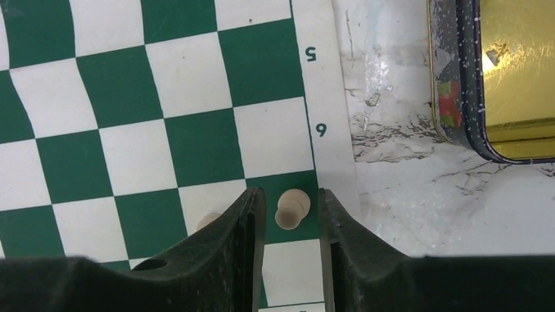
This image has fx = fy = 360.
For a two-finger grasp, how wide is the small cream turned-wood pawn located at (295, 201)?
~1.5 centimetres
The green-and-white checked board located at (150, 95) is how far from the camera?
~18.0 centimetres
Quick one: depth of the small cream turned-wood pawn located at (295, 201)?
~17.5 centimetres
